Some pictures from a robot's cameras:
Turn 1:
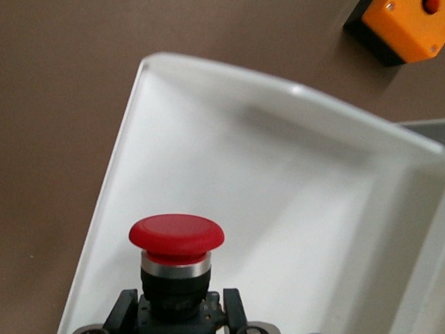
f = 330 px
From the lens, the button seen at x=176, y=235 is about 0.131 m away.
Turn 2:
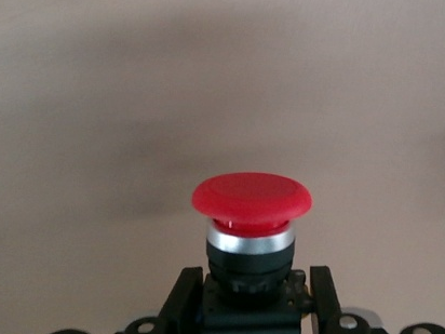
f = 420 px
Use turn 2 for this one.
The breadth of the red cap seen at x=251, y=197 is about 0.039 m.
